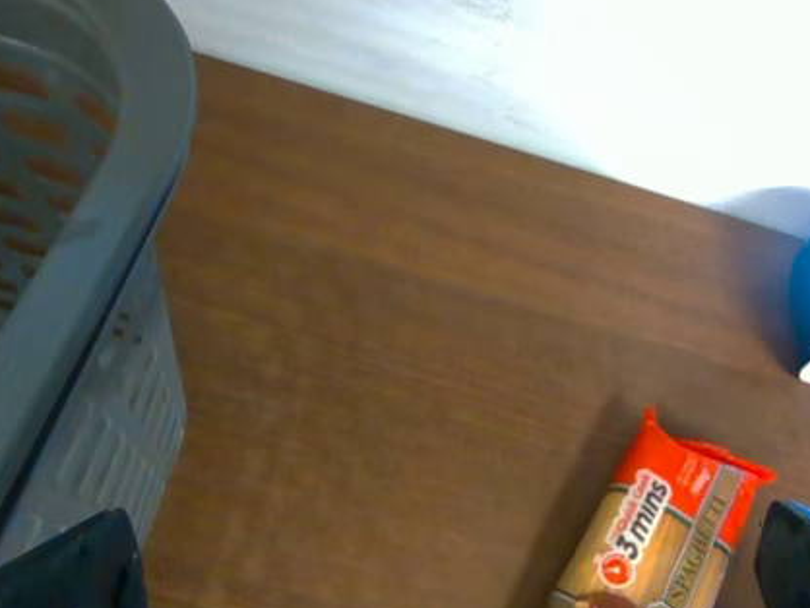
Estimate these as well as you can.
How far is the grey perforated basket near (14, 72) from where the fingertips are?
Approximately 23.2 cm.
